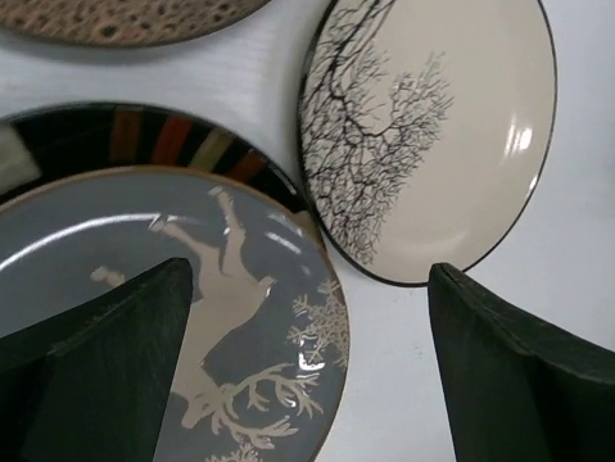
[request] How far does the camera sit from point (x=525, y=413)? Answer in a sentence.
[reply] It's roughly 3.1 inches from the lens.
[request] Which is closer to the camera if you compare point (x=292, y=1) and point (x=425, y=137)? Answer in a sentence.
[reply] Point (x=292, y=1) is the nearer one.
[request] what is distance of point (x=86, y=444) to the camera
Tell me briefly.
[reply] Somewhere near 3.5 inches.
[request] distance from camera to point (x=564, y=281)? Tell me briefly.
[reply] Looks like 18.2 inches.
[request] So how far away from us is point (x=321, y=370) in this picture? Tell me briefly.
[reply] Roughly 11.2 inches from the viewpoint.
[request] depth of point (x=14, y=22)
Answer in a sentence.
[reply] Point (x=14, y=22) sits about 7.1 inches away.
